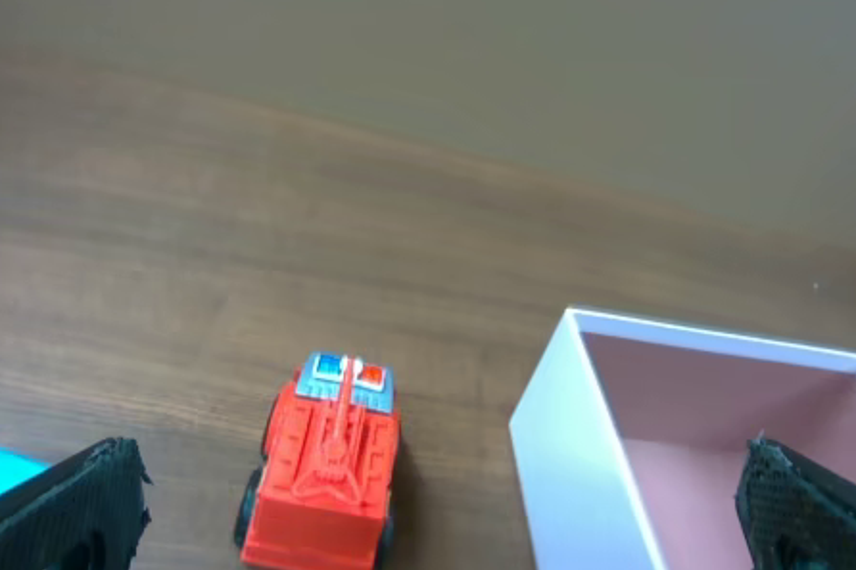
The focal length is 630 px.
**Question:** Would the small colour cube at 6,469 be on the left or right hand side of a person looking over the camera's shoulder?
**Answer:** left

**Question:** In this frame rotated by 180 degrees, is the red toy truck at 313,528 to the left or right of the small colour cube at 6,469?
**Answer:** left

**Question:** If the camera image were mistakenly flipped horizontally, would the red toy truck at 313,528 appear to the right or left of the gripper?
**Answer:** right

